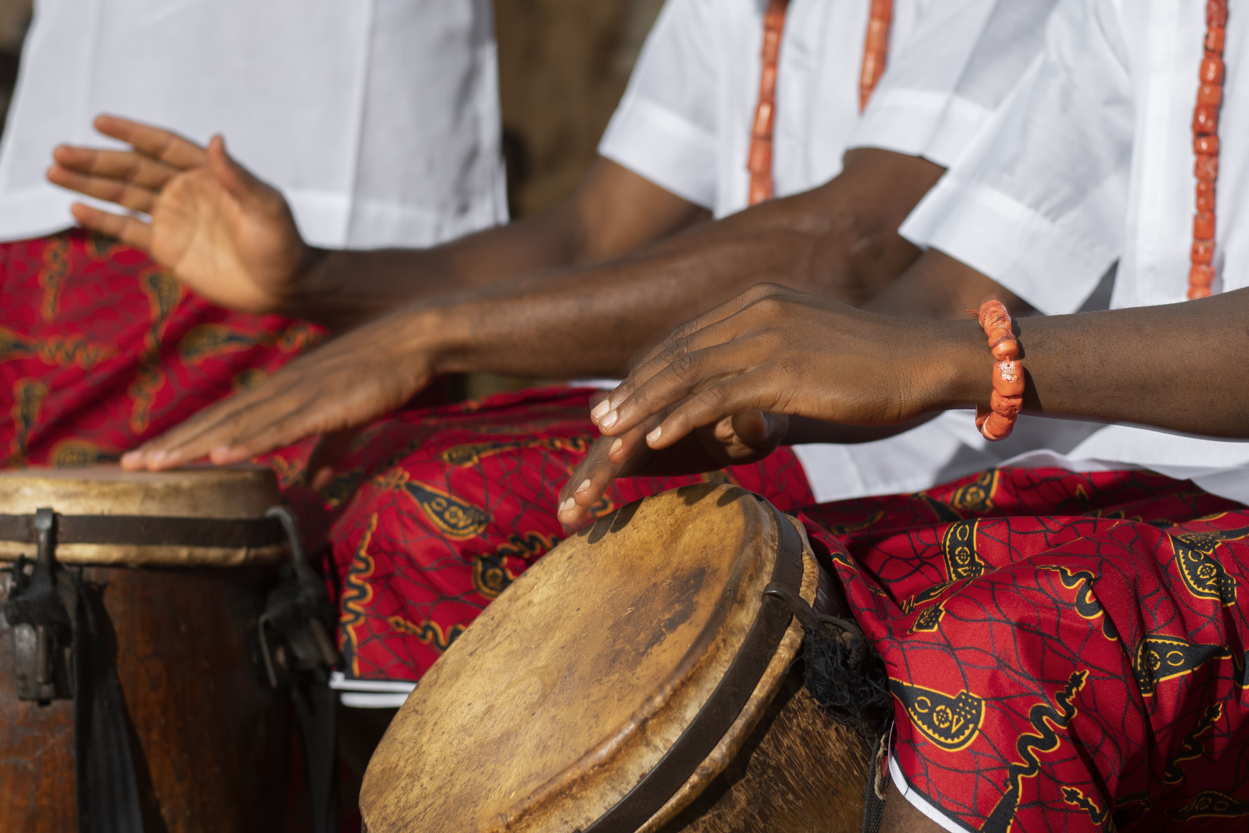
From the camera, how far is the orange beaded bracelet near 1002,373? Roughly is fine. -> 32 inches.
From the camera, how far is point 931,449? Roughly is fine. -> 46 inches.
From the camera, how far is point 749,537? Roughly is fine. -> 31 inches.
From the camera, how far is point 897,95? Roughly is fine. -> 45 inches.
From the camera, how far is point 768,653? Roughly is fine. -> 30 inches.
